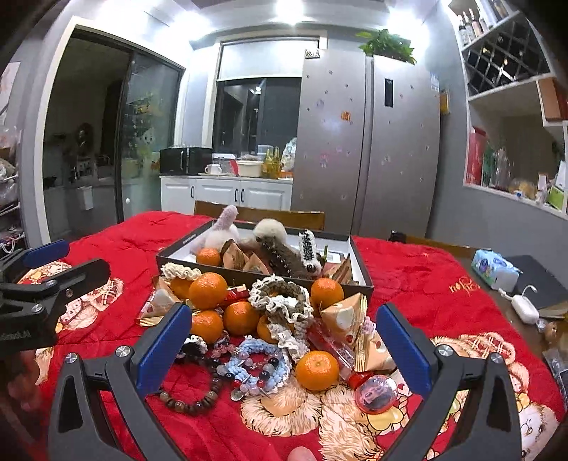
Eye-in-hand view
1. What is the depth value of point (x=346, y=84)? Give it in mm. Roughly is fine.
1004 mm
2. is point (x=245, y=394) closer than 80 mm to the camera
no
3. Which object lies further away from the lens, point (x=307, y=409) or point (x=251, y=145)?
point (x=251, y=145)
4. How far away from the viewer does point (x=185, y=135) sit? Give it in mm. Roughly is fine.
2051 mm
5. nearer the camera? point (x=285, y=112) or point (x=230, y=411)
point (x=230, y=411)
